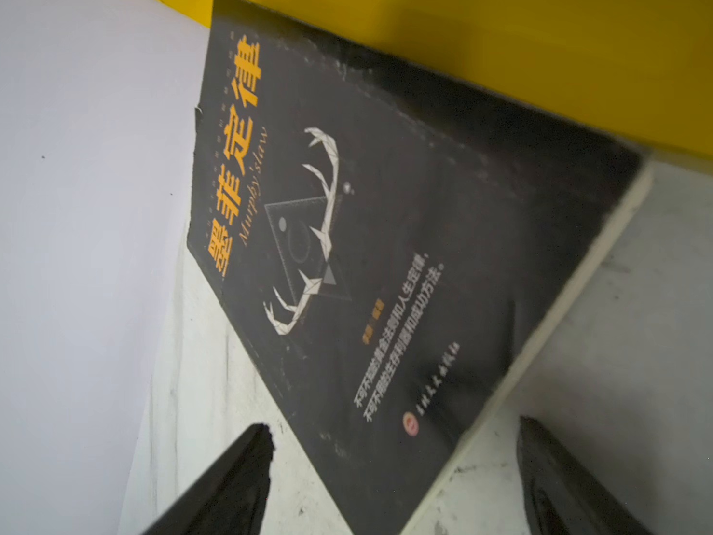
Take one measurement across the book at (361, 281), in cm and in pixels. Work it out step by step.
True size ~ 14.3 cm
Opposite edges: (301, 445), (438, 74)
Size in pixels = sqrt((438 - 301)**2 + (445 - 74)**2) = 395 px
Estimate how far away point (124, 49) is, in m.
0.228
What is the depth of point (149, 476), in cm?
30.4
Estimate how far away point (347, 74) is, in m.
0.110
